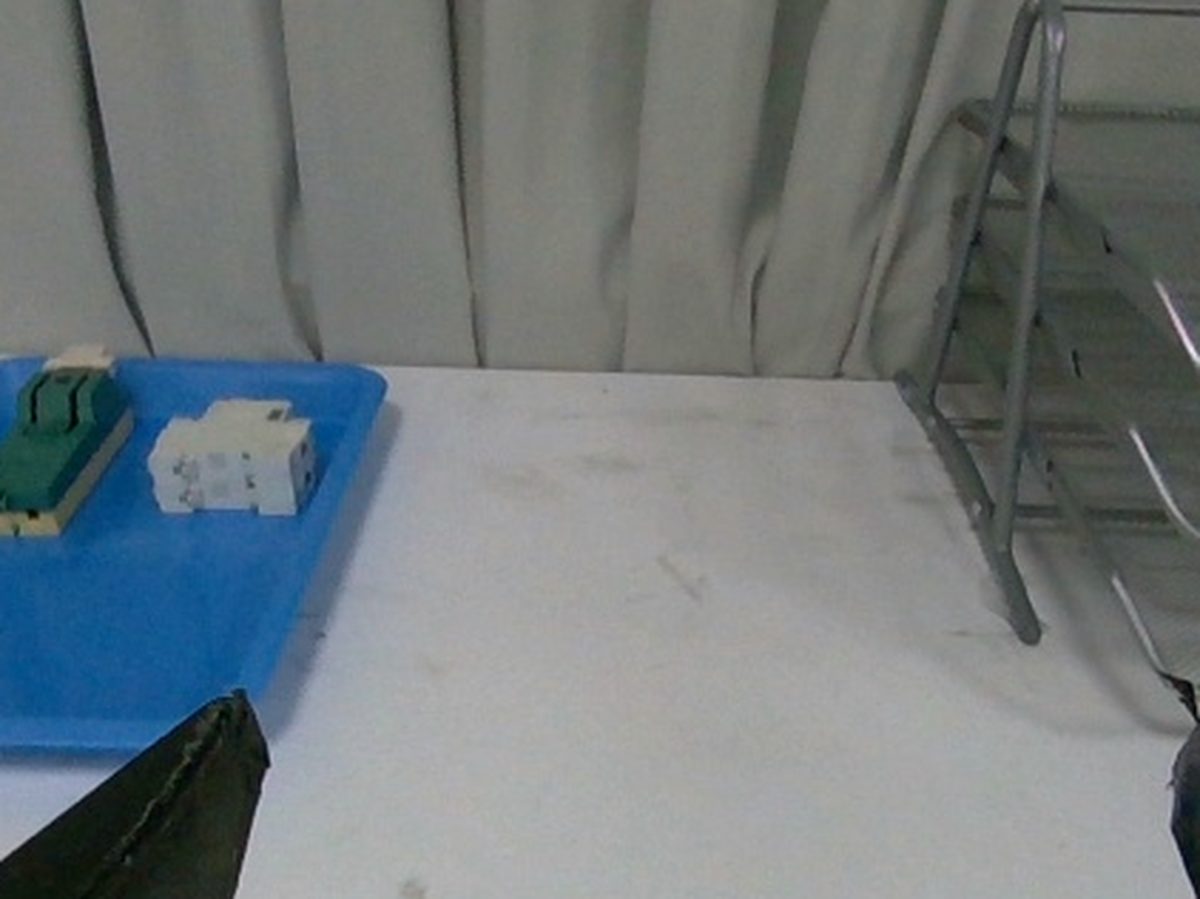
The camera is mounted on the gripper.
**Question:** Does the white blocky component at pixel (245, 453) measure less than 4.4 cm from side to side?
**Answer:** no

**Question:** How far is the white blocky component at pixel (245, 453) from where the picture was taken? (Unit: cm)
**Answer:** Its depth is about 59.5 cm.

